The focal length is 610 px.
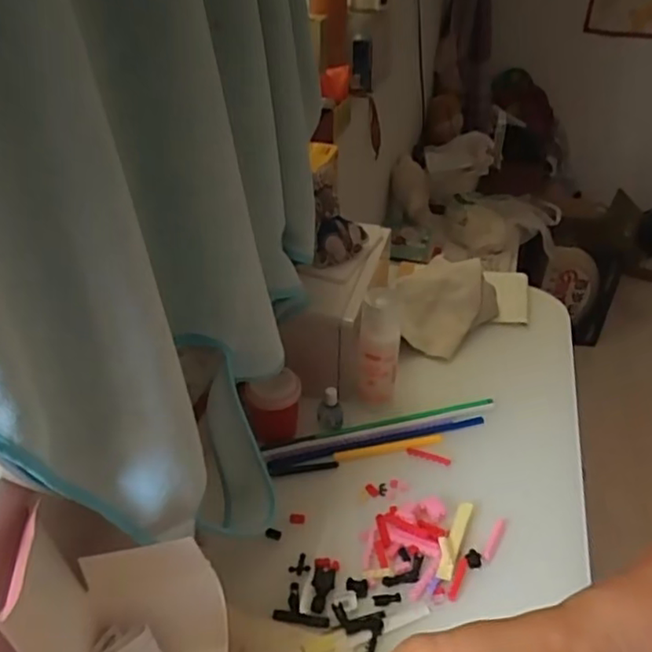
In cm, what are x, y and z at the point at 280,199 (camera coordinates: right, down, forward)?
(-4.1, -11.4, 55.3)

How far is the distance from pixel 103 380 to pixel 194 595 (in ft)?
0.669

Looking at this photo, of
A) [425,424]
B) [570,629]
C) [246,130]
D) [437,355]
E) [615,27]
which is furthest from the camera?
[615,27]

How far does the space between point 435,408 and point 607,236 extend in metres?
1.569

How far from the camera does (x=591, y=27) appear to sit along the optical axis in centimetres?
243.2

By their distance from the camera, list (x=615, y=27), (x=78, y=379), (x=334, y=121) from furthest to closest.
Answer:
1. (x=615, y=27)
2. (x=334, y=121)
3. (x=78, y=379)

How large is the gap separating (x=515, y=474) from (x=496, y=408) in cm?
10.2

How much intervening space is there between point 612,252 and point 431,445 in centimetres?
163.3

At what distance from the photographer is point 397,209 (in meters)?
1.690

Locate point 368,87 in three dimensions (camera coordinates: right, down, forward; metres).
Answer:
(0.092, -0.522, 1.345)

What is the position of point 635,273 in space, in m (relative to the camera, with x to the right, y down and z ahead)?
(1.280, -0.216, 2.536)

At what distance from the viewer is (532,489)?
63.6 centimetres

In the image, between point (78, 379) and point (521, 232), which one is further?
point (521, 232)

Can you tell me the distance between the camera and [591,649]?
256 mm

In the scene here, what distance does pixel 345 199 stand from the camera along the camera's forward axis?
4.871ft

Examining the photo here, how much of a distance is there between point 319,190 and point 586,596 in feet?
1.888

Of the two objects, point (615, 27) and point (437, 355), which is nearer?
point (437, 355)

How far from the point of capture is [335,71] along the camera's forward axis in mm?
1104

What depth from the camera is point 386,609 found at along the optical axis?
20.84 inches

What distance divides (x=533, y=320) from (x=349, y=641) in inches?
20.78

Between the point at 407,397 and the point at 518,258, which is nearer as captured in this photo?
the point at 407,397

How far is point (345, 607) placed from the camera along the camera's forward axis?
0.529 metres

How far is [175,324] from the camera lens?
460 mm
